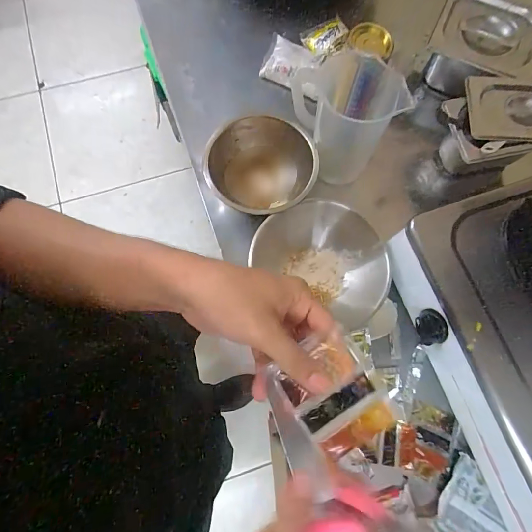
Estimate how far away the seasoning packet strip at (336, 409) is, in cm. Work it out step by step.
Edge pixels: (305, 341), (369, 446)
Actual span ≈ 9.2 cm
Span in the image = √((369 - 305)² + (446 - 341)²) = 123 px
Focal length ≈ 360 px
Distance from the camera = focal length · actual span / span in the image = 360 · 9.2 / 123 = 26.9 cm
